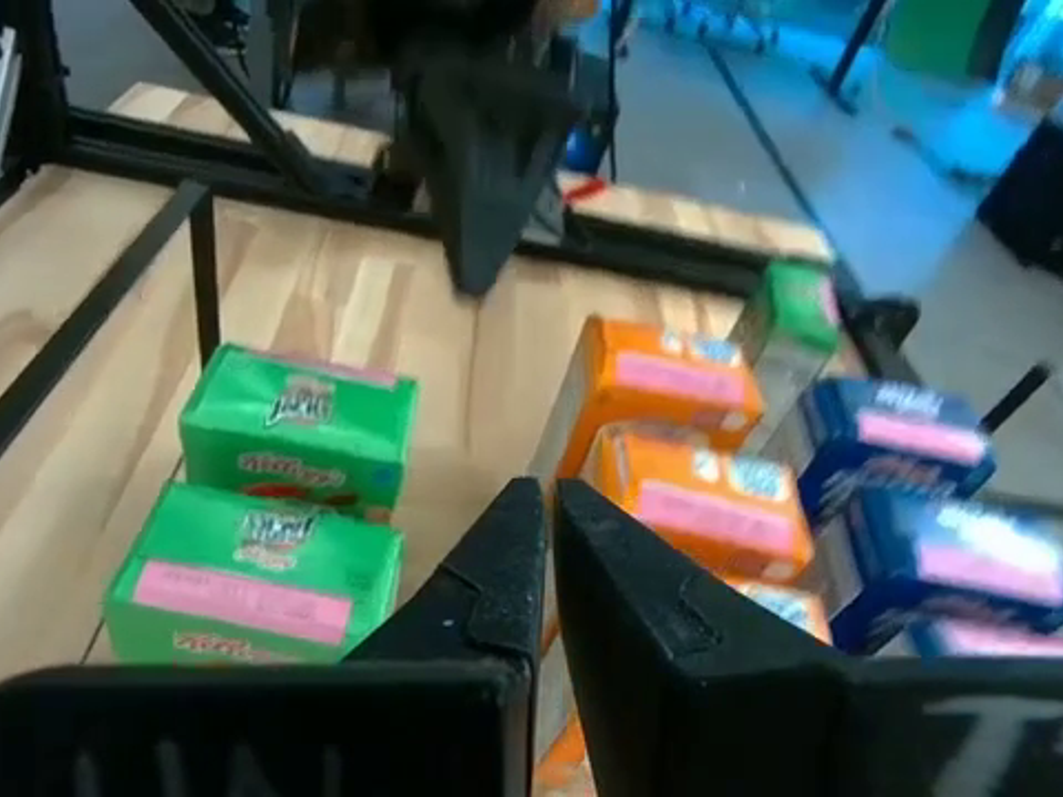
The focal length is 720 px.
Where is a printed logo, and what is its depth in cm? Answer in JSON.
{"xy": [302, 408], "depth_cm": 23.7}
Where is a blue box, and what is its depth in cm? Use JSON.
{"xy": [926, 556], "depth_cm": 24.7}
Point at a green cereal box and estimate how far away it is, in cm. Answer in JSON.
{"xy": [257, 576], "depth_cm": 19.1}
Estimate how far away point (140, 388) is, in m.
0.445
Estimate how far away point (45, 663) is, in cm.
32.0
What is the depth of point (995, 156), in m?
3.712
